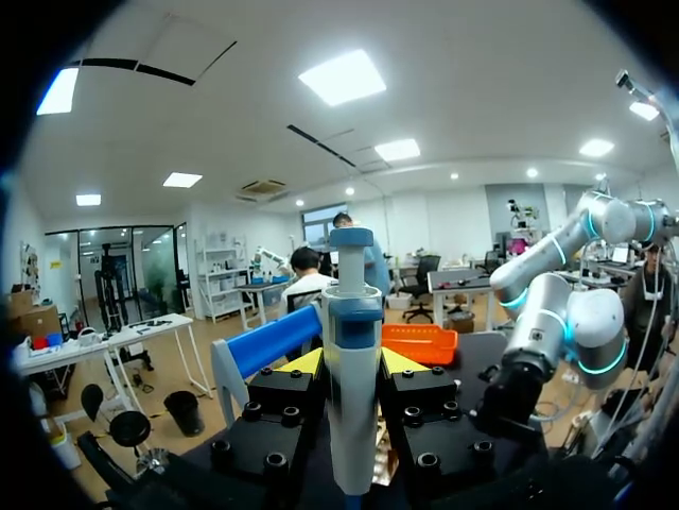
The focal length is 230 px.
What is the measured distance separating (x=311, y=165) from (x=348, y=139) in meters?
0.954

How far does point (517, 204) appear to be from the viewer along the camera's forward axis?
6.206 ft

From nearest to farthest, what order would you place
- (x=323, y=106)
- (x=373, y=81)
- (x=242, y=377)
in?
1. (x=242, y=377)
2. (x=373, y=81)
3. (x=323, y=106)

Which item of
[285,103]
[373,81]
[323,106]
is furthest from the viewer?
[323,106]

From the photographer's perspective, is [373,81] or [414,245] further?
[414,245]

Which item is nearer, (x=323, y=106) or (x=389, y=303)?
(x=323, y=106)

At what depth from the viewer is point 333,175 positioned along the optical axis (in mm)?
4091

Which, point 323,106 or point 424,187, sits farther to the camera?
point 424,187

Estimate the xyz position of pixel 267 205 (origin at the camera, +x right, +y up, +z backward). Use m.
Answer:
(-2.059, 1.504, -5.202)

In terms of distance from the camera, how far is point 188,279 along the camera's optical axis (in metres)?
4.747

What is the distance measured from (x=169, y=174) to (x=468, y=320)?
456.3cm

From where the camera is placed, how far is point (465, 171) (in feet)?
12.401

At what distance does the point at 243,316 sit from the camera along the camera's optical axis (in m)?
3.332

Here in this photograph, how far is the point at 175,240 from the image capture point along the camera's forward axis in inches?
176.51

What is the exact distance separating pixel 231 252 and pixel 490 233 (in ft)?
20.014

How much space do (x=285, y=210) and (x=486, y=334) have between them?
5.987 meters

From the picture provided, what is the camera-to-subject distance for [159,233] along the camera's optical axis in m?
4.111

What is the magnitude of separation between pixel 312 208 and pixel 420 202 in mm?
2956

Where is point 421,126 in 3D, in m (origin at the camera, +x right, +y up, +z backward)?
(0.907, 1.781, -2.389)

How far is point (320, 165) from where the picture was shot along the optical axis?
3486 millimetres

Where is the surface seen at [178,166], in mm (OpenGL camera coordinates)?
(-2477, 1438, -2301)

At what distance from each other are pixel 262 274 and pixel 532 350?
12.862 feet

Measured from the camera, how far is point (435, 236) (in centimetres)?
510.8
